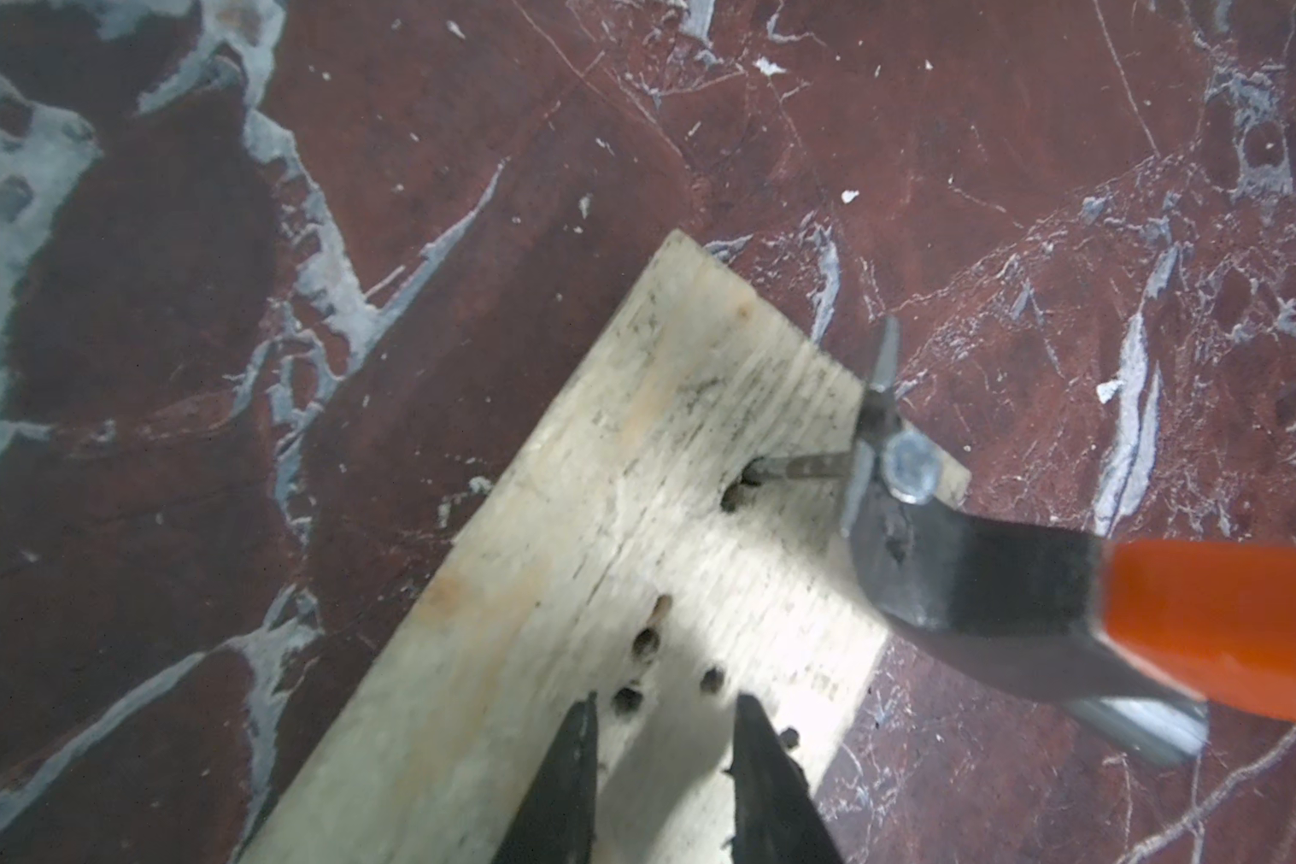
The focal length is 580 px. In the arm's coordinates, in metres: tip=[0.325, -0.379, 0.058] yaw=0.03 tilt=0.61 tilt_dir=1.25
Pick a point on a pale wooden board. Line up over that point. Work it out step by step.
Pale wooden board: pixel (700, 384)
Spot straight below the gripper: (654, 703)
Offset right in the image ≈ 0.010 m
Offset up in the image ≈ 0.054 m
Image right, in the arm's axes = (cos(yaw), sin(yaw)) = (cos(0.03), sin(0.03)) = (1.000, 0.030)
Image up, in the arm's axes = (-sin(yaw), cos(yaw)) = (-0.030, 1.000)
Move = offset right * image right + offset up * image up = 0.010 * (1.000, 0.030) + 0.054 * (-0.030, 1.000) = (0.008, 0.054) m
Goal = tip + move = (0.325, -0.379) + (0.008, 0.054) = (0.333, -0.325) m
Distance to move = sqrt(0.008^2 + 0.054^2) = 0.055 m
Already lined up (within 0.02 m)? 0.055 >= 0.02, so no
